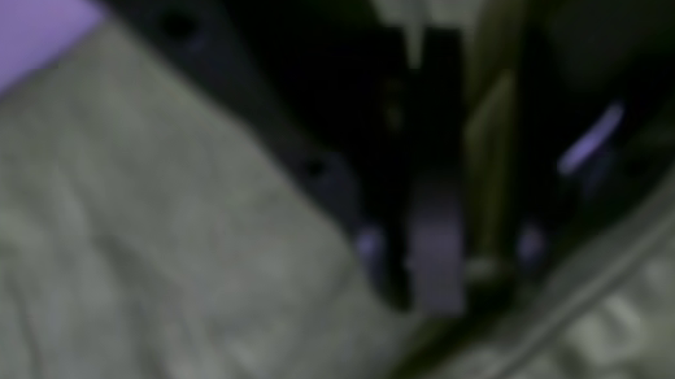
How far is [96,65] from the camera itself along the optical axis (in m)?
0.16

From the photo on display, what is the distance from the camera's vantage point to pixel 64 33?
165 millimetres

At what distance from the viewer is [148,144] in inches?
6.14

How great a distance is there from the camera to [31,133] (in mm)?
168

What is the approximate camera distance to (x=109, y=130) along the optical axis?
160mm

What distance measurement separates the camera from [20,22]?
0.17m
